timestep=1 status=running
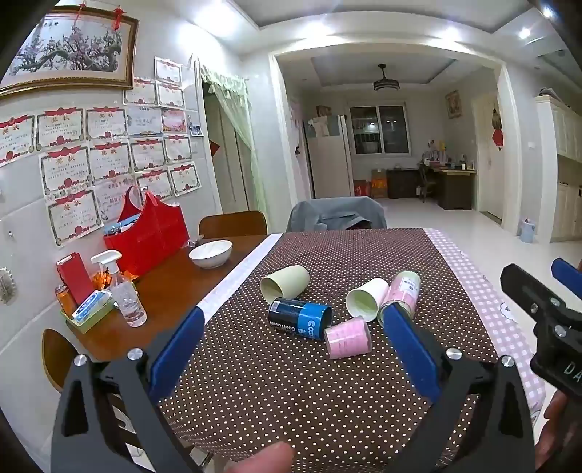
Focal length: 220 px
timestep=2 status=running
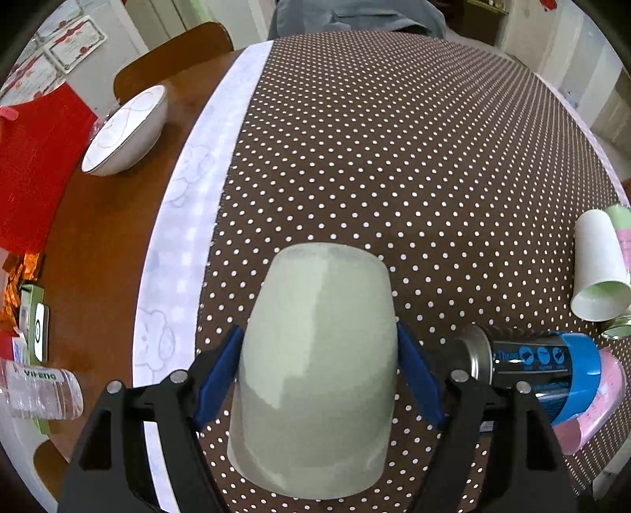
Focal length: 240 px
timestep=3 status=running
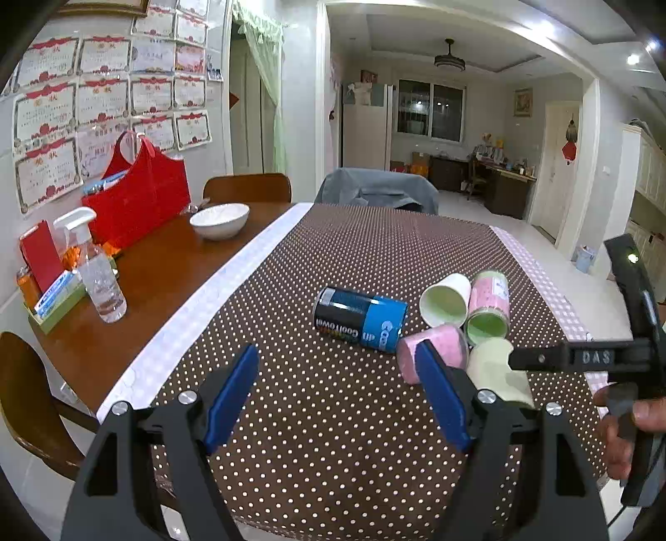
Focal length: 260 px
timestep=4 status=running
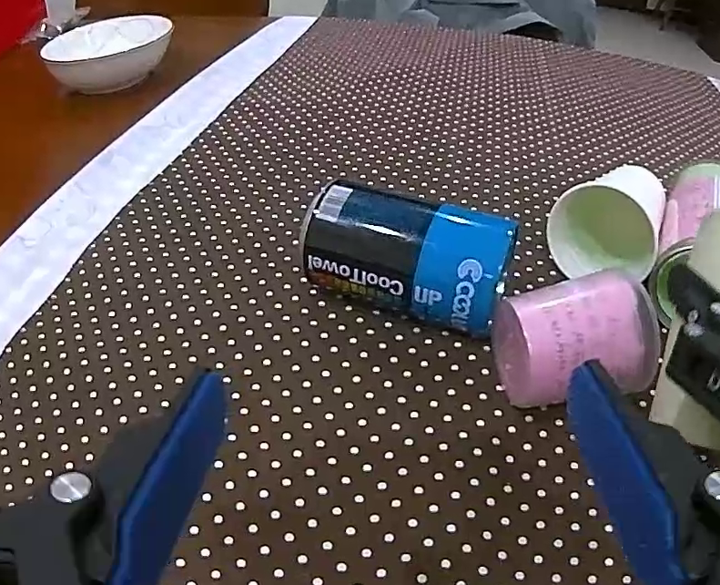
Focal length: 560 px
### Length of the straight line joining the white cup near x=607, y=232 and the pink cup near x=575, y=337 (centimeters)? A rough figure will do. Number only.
12

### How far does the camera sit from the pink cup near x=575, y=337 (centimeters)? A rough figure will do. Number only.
24

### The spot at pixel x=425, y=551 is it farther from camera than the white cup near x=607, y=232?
No

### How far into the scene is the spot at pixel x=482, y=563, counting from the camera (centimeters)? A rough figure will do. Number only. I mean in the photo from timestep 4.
21

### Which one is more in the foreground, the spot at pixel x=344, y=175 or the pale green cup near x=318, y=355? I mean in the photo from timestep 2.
pale green cup near x=318, y=355

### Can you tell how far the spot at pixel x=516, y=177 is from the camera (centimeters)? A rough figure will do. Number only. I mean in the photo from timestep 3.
292

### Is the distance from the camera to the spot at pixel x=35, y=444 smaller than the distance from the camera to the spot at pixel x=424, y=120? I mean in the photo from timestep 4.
Yes

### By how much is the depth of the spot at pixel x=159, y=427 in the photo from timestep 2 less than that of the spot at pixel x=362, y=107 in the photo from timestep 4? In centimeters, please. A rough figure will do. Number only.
48

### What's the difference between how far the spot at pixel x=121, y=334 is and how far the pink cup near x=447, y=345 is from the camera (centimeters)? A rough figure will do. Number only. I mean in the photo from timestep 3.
6

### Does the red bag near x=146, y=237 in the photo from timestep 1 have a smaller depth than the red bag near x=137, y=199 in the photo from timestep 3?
No

